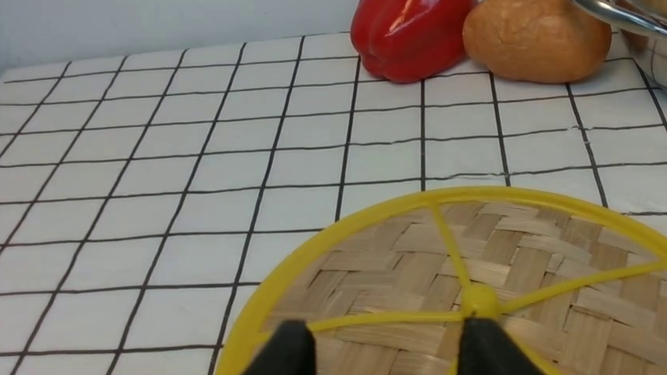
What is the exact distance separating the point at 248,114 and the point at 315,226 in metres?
0.13

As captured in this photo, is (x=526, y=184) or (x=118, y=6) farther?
(x=118, y=6)

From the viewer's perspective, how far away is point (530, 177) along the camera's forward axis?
37.3 cm

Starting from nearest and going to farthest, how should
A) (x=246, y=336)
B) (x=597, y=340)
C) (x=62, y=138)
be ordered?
(x=597, y=340) → (x=246, y=336) → (x=62, y=138)

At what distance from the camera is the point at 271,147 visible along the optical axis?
1.433 ft

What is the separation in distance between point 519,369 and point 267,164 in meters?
0.34

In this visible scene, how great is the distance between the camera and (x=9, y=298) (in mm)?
361

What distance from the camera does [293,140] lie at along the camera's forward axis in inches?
17.29

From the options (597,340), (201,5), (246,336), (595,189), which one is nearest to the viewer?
(597,340)

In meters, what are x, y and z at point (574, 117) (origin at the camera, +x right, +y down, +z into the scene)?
(0.142, -0.042, 0.412)

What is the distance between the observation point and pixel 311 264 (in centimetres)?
32.3

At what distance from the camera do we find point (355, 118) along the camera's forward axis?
17.63 inches

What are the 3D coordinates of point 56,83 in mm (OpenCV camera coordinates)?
(-207, -78, 544)

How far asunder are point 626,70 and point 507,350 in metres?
0.39

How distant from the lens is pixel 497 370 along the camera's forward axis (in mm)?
94

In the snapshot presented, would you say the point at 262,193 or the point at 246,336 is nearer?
the point at 246,336

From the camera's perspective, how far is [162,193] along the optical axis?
1.359ft

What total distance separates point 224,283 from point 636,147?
23.1cm

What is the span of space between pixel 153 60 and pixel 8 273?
0.747 feet

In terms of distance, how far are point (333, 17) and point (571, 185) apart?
0.26 meters

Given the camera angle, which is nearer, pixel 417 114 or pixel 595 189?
pixel 595 189

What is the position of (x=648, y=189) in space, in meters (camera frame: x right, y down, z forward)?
(0.159, 0.001, 0.352)

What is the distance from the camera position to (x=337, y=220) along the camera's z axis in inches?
14.64
